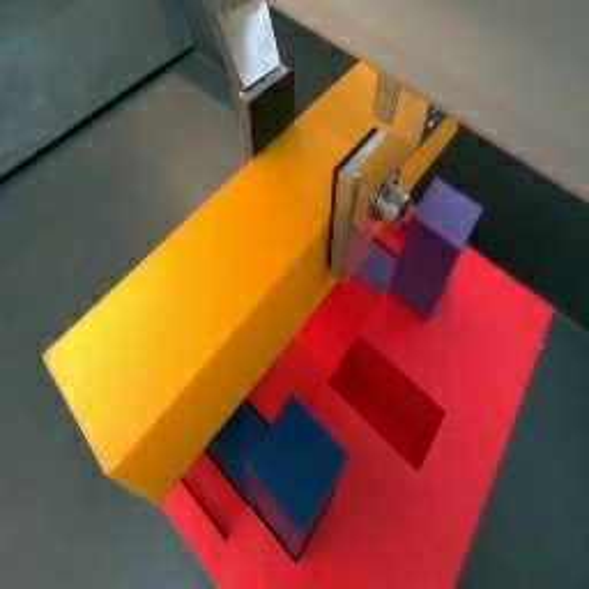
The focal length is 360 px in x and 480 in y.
Input: Would you say the point at column 456, row 567 or the point at column 295, row 528 is farther from the camera?
Output: Looks like the point at column 456, row 567.
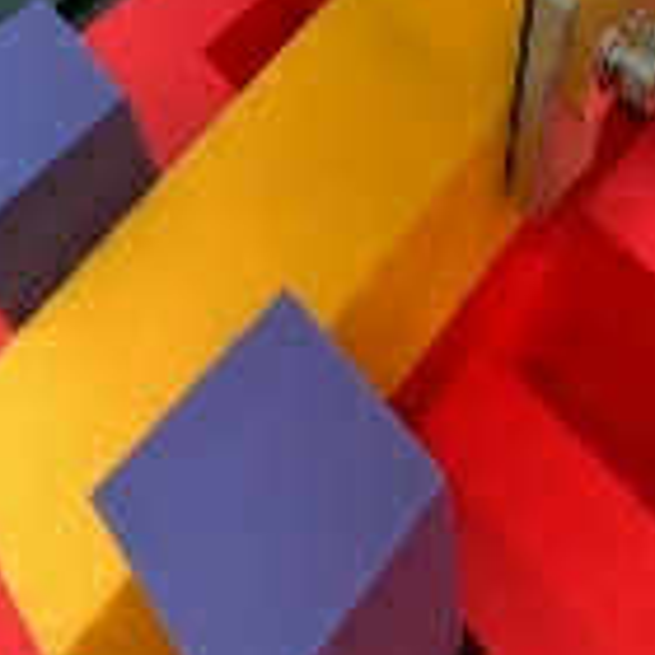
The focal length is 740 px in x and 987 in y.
Input: Would you say the point at column 250, row 170 or the point at column 297, row 479 is farther from the camera?
Output: Looks like the point at column 250, row 170.
